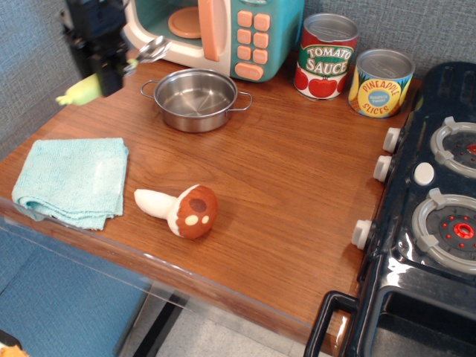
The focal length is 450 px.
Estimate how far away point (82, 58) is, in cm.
46.3
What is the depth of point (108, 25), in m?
0.43
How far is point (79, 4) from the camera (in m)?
0.40
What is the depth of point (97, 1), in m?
0.41
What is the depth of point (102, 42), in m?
0.42
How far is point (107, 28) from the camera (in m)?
0.43
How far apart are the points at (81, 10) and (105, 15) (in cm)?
2.5
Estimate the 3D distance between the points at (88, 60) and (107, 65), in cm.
4.6
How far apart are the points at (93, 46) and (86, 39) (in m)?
0.02
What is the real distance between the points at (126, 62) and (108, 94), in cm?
5.3
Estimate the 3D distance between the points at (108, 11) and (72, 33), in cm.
6.6
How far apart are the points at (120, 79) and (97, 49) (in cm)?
3.9
